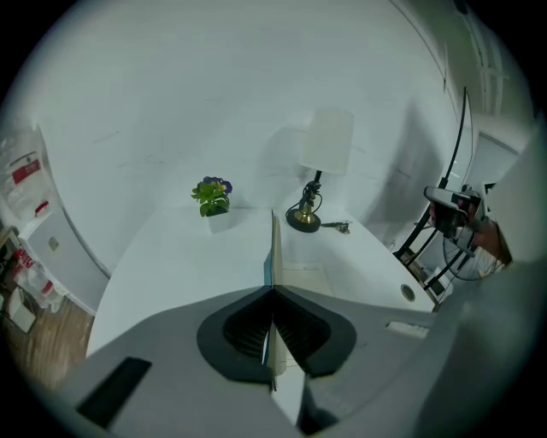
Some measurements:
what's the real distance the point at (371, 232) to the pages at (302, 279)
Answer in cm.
94.6cm

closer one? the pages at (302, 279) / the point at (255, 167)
The pages at (302, 279)

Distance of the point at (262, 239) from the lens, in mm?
378mm

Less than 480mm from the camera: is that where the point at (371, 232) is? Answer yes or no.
No

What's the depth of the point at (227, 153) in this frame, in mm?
379mm

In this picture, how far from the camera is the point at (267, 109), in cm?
33.0cm

